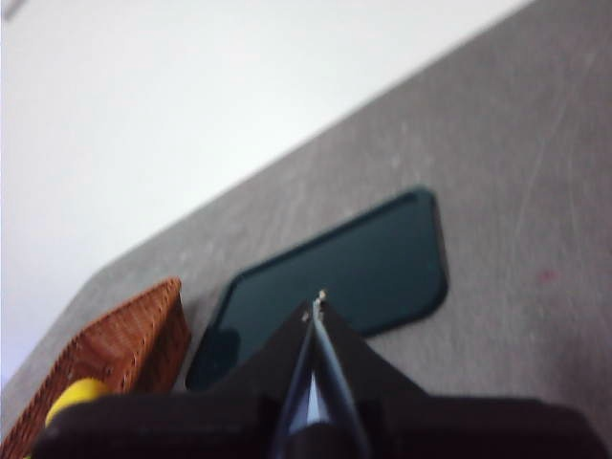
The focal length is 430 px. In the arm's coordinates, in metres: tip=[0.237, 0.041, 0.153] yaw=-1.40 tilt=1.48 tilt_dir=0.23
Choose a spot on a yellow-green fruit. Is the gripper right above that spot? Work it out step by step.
Yellow-green fruit: at (86, 389)
Spot straight below the gripper: below the picture
Error right in the picture ≈ -0.280 m
Error up in the picture ≈ 0.172 m
Picture right, in the arm's axes = (cos(yaw), sin(yaw)) = (cos(-1.40), sin(-1.40)) = (0.170, -0.985)
Picture up, in the arm's axes = (-sin(yaw), cos(yaw)) = (0.985, 0.170)
Move = error right × picture right + error up × picture up = -0.280 × (0.170, -0.985) + 0.172 × (0.985, 0.170) = (0.122, 0.305) m
Target = tip + move = (0.237, 0.041) + (0.122, 0.305) = (0.359, 0.346) m
Distance to move = √(0.122² + 0.305²) = 0.328 m
Lined up (within 0.02 m)? 0.328 ≥ 0.02, so no
